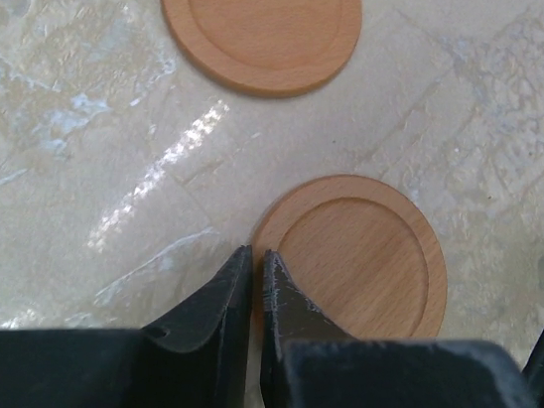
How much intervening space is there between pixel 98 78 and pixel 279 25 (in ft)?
0.26

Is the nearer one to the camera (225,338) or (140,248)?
(225,338)

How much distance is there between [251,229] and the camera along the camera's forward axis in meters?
0.16

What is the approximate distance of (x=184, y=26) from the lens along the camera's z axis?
15.7cm

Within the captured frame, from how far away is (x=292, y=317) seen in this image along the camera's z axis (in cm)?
8.5

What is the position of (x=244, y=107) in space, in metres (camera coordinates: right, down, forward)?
(-0.012, -0.041, 0.166)

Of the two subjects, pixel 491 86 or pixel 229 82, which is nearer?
pixel 229 82

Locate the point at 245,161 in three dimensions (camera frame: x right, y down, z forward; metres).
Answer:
(-0.011, -0.018, 0.164)

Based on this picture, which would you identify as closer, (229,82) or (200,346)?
(200,346)

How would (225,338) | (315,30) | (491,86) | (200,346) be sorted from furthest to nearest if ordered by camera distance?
(491,86) → (315,30) → (225,338) → (200,346)

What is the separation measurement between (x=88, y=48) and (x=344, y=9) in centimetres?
11.2

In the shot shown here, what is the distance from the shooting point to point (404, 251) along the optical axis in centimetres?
16.9

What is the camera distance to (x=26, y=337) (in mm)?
34

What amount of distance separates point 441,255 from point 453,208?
0.089ft

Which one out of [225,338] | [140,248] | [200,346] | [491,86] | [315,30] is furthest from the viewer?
[491,86]

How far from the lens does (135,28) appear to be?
160 millimetres

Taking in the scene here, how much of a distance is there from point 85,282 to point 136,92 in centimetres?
7.7

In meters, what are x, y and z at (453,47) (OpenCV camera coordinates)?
(0.093, -0.081, 0.195)

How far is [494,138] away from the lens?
19.4 cm

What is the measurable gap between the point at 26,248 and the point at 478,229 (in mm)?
195

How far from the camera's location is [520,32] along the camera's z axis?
0.676 feet

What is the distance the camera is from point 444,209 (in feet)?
0.60

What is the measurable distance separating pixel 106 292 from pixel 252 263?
56 millimetres
